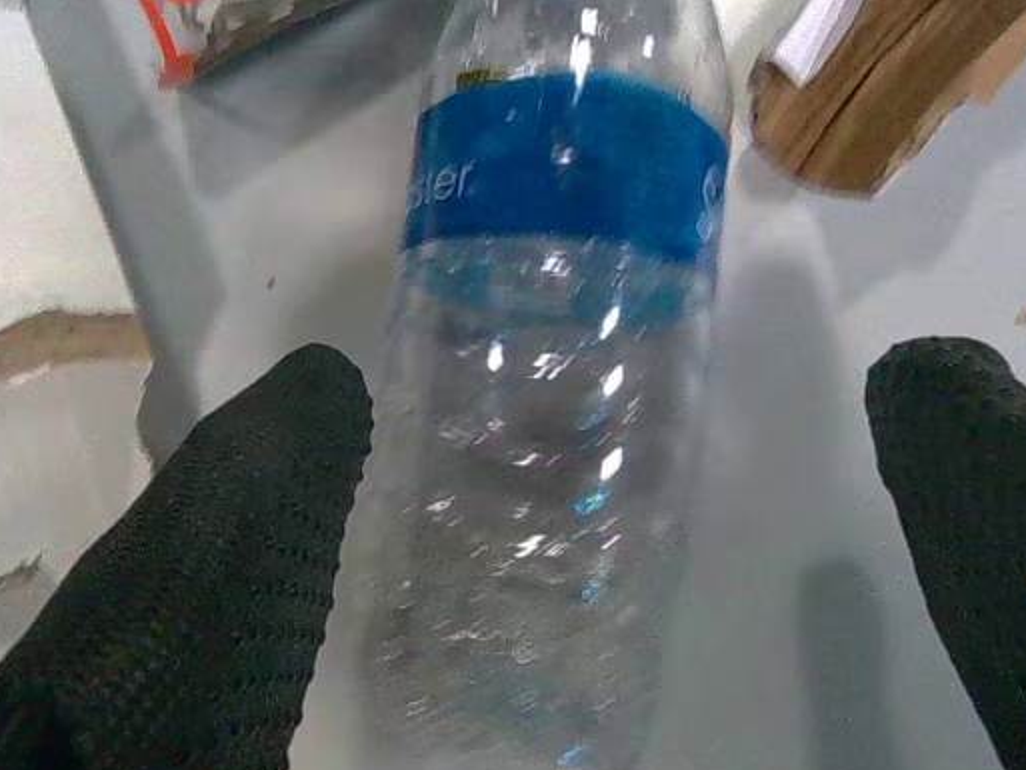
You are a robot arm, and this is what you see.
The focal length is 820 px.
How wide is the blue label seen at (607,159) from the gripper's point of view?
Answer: 0.024 metres.
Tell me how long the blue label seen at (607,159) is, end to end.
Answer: 0.050 metres.
